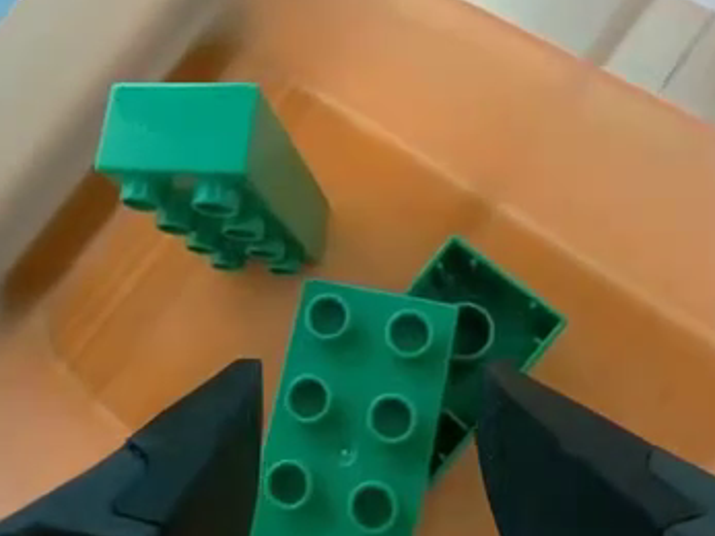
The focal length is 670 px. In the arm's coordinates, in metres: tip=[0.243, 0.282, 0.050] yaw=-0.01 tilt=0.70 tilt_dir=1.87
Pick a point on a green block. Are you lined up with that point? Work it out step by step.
Green block: at (345, 458)
Spot straight below the gripper: (393, 405)
Gap right in the image ≈ -0.009 m
Gap up in the image ≈ -0.009 m
Image right, in the arm's axes = (cos(yaw), sin(yaw)) = (cos(-0.01), sin(-0.01)) = (1.000, -0.010)
Image up, in the arm's axes = (-sin(yaw), cos(yaw)) = (0.010, 1.000)
Move = gap right × image right + gap up × image up = -0.009 × (1.000, -0.010) + (-0.009) × (0.010, 1.000) = (-0.009, -0.009) m
New position = tip + move = (0.243, 0.282) + (-0.009, -0.009) = (0.234, 0.273) m
Length of the move = √((-0.009)² + (-0.009)²) = 0.013 m
Lined up (within 0.02 m)? 0.013 < 0.02, so yes
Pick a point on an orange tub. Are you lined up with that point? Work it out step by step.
Orange tub: at (25, 211)
Spot straight below the gripper: (393, 405)
Gap right in the image ≈ -0.101 m
Gap up in the image ≈ 0.057 m
Image right, in the arm's axes = (cos(yaw), sin(yaw)) = (cos(-0.01), sin(-0.01)) = (1.000, -0.010)
Image up, in the arm's axes = (-sin(yaw), cos(yaw)) = (0.010, 1.000)
Move = gap right × image right + gap up × image up = -0.101 × (1.000, -0.010) + 0.057 × (0.010, 1.000) = (-0.100, 0.058) m
New position = tip + move = (0.243, 0.282) + (-0.100, 0.058) = (0.143, 0.340) m
Length of the move = √((-0.100)² + 0.058²) = 0.116 m
Lined up (within 0.02 m)? 0.116 ≥ 0.02, so no
